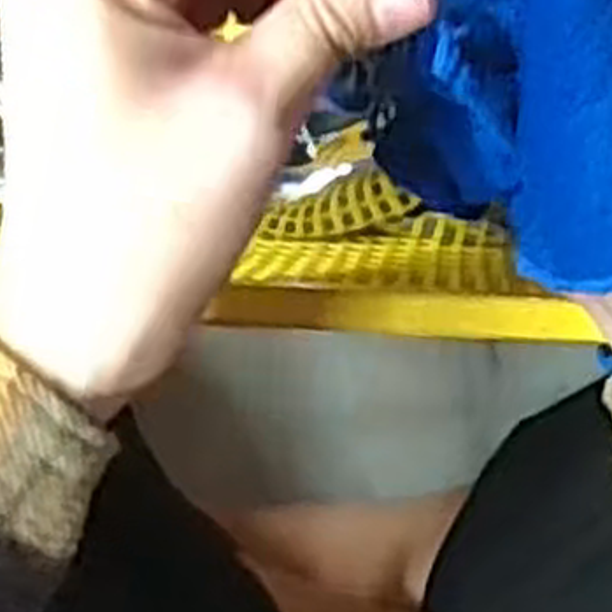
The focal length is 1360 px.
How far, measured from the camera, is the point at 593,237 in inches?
12.97

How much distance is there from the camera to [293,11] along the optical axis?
1.033 feet

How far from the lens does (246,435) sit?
0.53 m

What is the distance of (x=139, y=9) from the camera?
11.60 inches

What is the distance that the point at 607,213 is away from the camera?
12.77 inches

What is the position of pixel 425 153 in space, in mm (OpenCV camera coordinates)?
(33, -42, 370)

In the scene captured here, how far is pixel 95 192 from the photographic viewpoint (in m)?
0.30

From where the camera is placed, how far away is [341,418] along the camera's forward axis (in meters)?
0.53

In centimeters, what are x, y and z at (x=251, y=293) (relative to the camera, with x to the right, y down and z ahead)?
(-1.5, -0.4, 39.4)

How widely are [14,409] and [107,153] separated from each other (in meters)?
0.06

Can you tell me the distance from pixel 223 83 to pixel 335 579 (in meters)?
0.23

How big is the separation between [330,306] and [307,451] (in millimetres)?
147

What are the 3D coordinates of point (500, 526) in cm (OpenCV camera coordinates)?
(6.6, 7.4, 46.5)

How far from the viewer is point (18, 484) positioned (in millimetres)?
309

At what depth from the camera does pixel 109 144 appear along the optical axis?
30.1 cm
